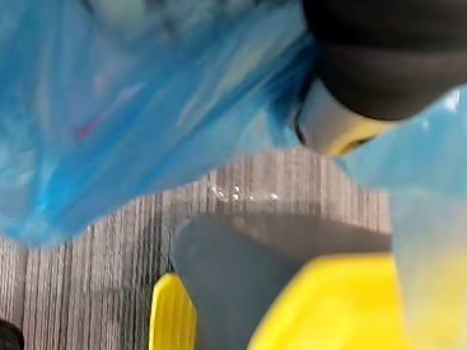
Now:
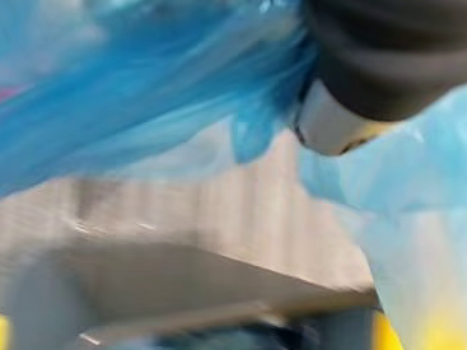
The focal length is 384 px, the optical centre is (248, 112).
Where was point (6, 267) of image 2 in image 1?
[167, 228]
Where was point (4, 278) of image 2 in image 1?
[165, 237]
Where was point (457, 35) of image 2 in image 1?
on the gripper
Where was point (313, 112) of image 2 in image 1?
on the gripper
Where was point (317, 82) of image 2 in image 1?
on the gripper
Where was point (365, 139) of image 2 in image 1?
on the gripper
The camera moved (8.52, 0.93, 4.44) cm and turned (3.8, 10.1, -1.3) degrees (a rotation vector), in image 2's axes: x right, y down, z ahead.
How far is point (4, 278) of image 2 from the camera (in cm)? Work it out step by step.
In image 1: (165, 237)
Lens distortion: small
Corrected for the turn = (165, 237) rotated by (-3.8, -10.1, 1.3) degrees = (84, 271)
Shift in x = 84 - 4 = 80 px
Pixels from centre = 84 - 248 = -164 px
Depth = (focal length * move right - pixels from centre * move ahead) / shift = (384 * 8.52 - (-164) * 4.44) / 80 = (3271.68 - (-728.16)) / 80 = 3999.84 / 80 = 50.0 cm
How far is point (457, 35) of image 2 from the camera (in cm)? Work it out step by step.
In image 1: it moves with the camera, so can't triangulate
Estimated depth ≈ 5.1 cm
